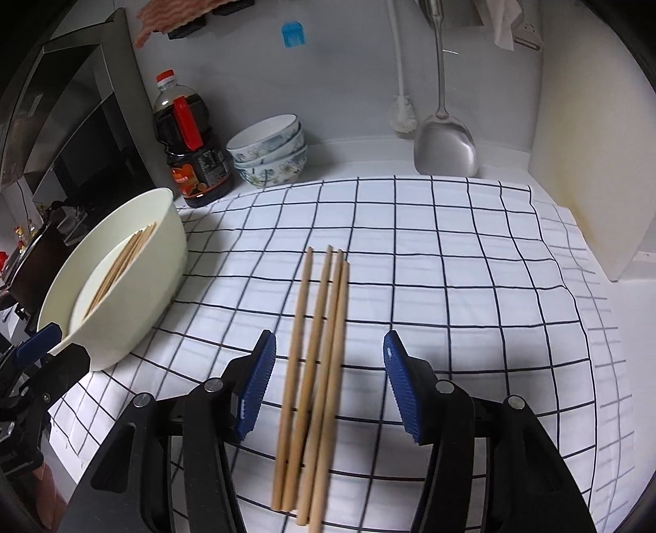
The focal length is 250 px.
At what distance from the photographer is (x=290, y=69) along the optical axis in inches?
11.57

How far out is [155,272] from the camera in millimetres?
207

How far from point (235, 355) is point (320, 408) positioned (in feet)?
0.281

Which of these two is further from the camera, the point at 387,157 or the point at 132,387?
the point at 387,157

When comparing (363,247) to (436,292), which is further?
(363,247)

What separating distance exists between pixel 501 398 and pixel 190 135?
48.5 centimetres

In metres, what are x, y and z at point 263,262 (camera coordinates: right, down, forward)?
(-0.070, -0.019, 0.262)

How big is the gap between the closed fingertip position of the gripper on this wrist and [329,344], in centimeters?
5.9

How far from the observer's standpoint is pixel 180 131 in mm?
296

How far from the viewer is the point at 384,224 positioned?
270 millimetres

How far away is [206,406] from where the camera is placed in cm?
6.4

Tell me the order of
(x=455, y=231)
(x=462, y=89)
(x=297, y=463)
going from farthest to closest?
(x=462, y=89) → (x=455, y=231) → (x=297, y=463)

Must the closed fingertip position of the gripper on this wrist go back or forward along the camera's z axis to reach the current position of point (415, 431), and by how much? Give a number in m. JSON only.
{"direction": "back", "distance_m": 0.063}

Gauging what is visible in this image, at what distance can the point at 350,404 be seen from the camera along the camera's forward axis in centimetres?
15.6

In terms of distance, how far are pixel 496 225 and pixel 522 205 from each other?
2.30 inches

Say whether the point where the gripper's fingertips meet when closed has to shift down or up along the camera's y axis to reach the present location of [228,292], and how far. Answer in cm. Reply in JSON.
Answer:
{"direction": "up", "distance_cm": 2.3}

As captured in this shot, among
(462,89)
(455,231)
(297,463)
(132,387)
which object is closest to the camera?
(297,463)

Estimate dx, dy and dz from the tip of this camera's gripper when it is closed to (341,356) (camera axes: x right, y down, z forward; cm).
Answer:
(0.8, 2.0, 5.1)

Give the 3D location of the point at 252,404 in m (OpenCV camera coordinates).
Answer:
(-0.027, 0.043, 0.077)

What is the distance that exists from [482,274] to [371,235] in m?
0.121

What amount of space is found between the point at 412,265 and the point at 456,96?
1.004 ft

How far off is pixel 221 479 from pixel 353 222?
0.268 metres

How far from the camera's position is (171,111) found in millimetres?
268

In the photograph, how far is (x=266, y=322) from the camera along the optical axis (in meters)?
0.212

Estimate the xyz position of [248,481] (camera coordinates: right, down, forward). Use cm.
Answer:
(-5.5, 13.7, 12.4)

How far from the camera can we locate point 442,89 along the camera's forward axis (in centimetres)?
23.9

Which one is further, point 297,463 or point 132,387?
point 132,387
